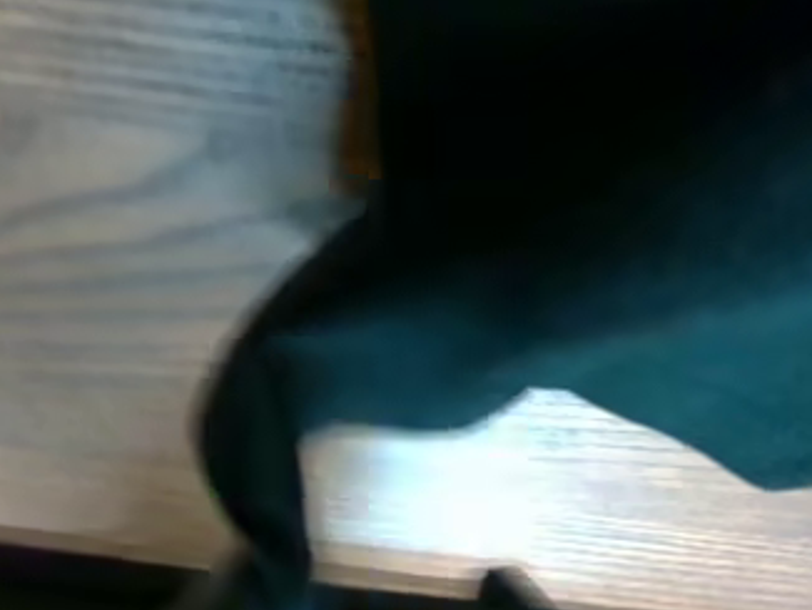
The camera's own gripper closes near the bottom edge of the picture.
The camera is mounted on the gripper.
### In the gripper's frame, what is the left/right and up/down move toward the black fabric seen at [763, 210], in inches?
Right 2.0in, up 1.5in.

### How far should I advance the hand so its fingertips are level with the black fabric, in inches?
About 1.1in.

